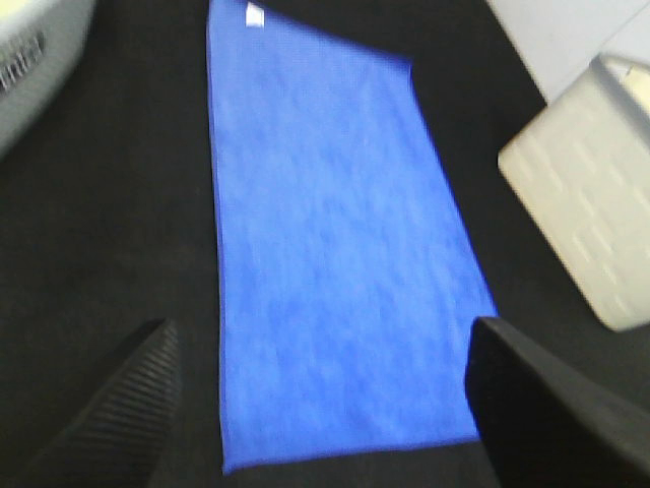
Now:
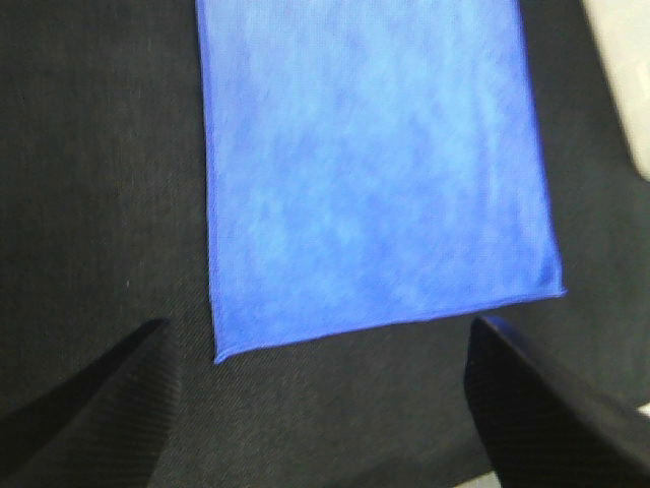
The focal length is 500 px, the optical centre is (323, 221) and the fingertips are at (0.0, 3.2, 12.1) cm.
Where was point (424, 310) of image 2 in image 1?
[404, 438]
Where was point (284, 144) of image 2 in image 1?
[277, 307]
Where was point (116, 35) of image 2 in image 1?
[162, 243]
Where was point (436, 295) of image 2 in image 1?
[414, 426]
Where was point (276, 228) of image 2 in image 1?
[271, 367]
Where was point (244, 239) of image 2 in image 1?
[246, 375]
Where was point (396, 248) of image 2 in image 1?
[374, 385]
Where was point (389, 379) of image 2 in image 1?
out of view
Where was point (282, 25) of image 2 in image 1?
[274, 229]
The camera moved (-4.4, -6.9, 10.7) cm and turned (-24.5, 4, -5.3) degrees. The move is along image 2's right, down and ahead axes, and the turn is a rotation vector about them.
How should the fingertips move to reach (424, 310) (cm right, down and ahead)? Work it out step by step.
Match in image 1: (404, 438)
Lens distortion: small
With the camera's turn undone = (404, 438) rotated by (24.5, -4, 5.3) degrees = (354, 216)
Disparity in y = 216 − 310 = -94 px
Pixels from centre = 216 − 221 = -5 px
Depth = (focal length × move down − pixels from centre × move ahead) ÷ disparity = (500 × (-6.9) − (-5) × 10.7) ÷ (-94) = (-3450 − (-53.5)) ÷ (-94) = -3396.5 ÷ (-94) = 36.1 cm
Right of the camera = (x − centre x) × depth ÷ focal length = (424 − 323) × 36.1 ÷ 500 = 7.3 cm
Down from the camera = (y − centre y) × depth ÷ focal length = (310 − 221) × 36.1 ÷ 500 = 6.4 cm
Offset = (right, down, depth) − fingertips = (7.3, 6.4, 36.1) − (0.0, 3.2, 12.1) = (7.3, 3.2, 24.0) cm
Between the fingers? no
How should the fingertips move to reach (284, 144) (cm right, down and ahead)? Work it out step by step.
Match in image 1: (277, 307)
Lens distortion: small
With the camera's turn undone = (277, 307) rotated by (24.5, -4, 5.3) degrees = (242, 83)
Disparity in y = 83 − 144 = -61 px
Pixels from centre = 83 − 221 = -138 px
Depth = (focal length × move down − pixels from centre × move ahead) ÷ disparity = (500 × (-6.9) − (-138) × 10.7) ÷ (-61) = (-3450 − (-1476.6)) ÷ (-61) = -1973.4 ÷ (-61) = 32.4 cm
Right of the camera = (x − centre x) × depth ÷ focal length = (284 − 323) × 32.4 ÷ 500 = -2.5 cm
Down from the camera = (y − centre y) × depth ÷ focal length = (144 − 221) × 32.4 ÷ 500 = -5.0 cm
Offset = (right, down, depth) − fingertips = (-2.5, -5.0, 32.4) − (0.0, 3.2, 12.1) = (-2.5, -8.2, 20.3) cm
Between the fingers? no
